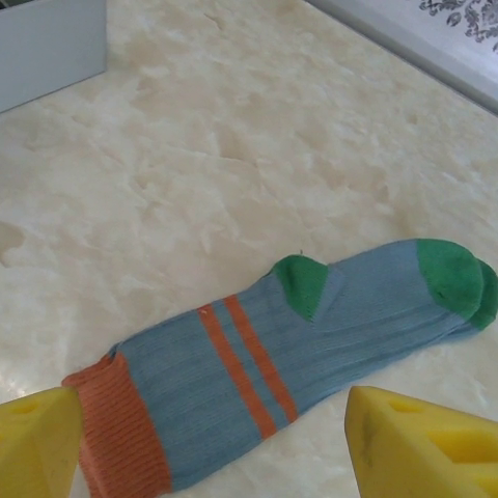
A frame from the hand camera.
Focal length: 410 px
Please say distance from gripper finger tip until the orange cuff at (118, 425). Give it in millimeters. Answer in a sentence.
The gap between the jaw tips and the orange cuff at (118, 425) is about 151 mm.
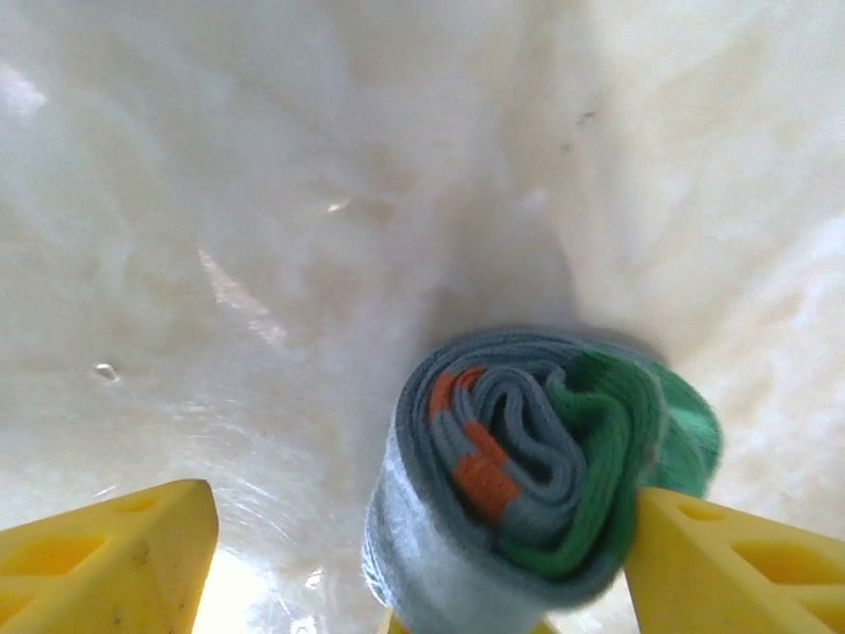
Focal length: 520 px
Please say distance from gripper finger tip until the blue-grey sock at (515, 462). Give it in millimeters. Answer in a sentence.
The gap between the jaw tips and the blue-grey sock at (515, 462) is about 21 mm.
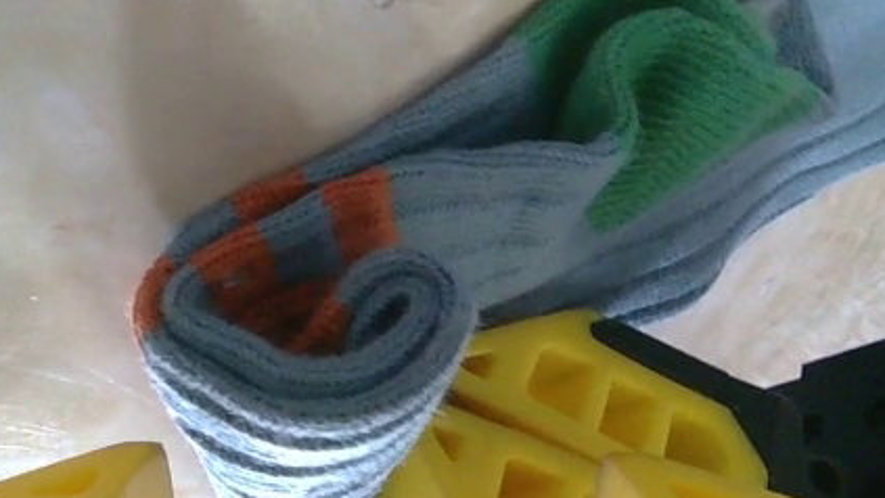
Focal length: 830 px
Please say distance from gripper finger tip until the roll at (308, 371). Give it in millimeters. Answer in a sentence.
The gap between the jaw tips and the roll at (308, 371) is about 16 mm.
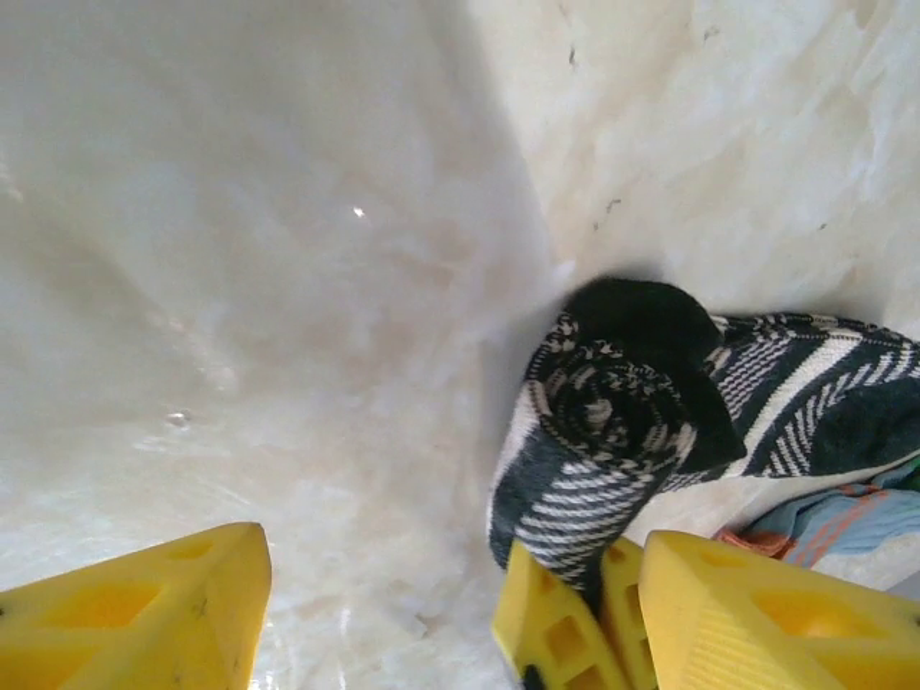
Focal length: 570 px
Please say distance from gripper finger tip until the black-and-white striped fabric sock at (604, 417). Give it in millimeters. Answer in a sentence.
The gap between the jaw tips and the black-and-white striped fabric sock at (604, 417) is about 53 mm.
